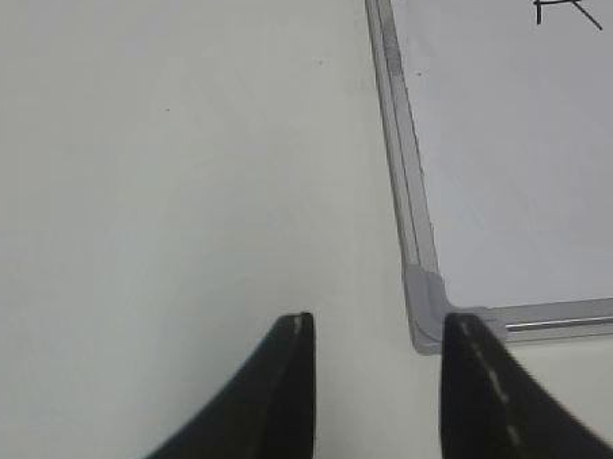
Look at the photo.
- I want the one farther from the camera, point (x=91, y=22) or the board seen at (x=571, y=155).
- point (x=91, y=22)
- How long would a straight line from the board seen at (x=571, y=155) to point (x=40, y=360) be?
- 33.9 cm
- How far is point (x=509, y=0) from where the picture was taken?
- 50.7 cm
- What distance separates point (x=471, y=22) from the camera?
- 49.8 cm
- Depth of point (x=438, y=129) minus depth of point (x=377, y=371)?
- 8.2 cm
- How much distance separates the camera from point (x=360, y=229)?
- 40.9 cm
